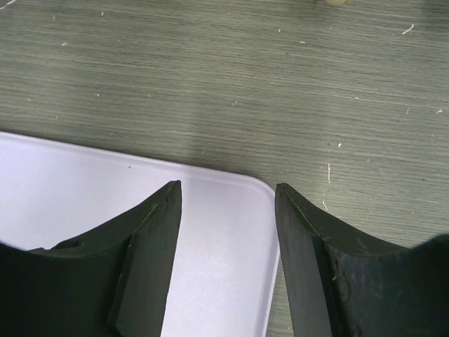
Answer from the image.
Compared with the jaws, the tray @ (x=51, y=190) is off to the left.
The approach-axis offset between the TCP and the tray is 5.9 cm.
